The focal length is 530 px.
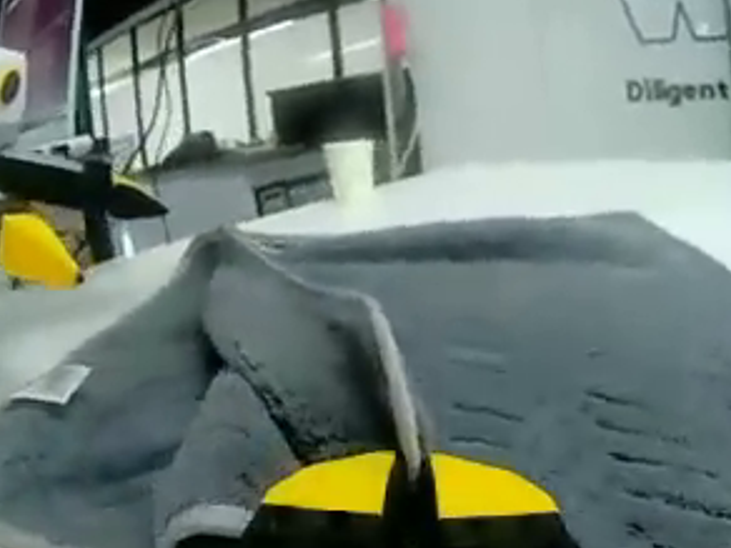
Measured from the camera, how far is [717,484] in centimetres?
11.4

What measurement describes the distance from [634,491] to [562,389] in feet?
0.21

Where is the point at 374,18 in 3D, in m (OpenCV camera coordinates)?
(0.048, -1.829, 3.504)

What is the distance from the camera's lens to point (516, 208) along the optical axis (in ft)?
1.90

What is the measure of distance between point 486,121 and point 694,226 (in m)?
2.38

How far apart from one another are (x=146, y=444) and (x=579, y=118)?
2686 millimetres

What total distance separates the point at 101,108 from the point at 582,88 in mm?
5591

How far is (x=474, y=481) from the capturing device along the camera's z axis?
10.1cm

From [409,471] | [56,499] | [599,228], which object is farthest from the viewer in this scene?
[599,228]

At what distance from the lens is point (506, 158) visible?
2.66m

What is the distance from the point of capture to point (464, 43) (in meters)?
2.56

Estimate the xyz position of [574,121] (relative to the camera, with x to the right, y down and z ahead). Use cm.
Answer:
(106.2, -76.2, 246.7)

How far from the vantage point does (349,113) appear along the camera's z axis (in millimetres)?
3692

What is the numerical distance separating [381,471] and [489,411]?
8.5cm

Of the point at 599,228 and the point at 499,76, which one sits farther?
the point at 499,76

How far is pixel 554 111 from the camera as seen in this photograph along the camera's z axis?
2.50 m

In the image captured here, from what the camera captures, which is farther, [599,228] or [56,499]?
[599,228]

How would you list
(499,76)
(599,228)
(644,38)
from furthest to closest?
(499,76), (644,38), (599,228)

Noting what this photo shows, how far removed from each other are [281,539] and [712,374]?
0.551 ft

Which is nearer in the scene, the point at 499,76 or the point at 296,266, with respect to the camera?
the point at 296,266

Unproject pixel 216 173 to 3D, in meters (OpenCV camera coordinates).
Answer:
(-0.689, -0.449, 2.347)

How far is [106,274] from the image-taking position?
1.567ft

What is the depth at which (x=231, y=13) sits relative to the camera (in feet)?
13.98
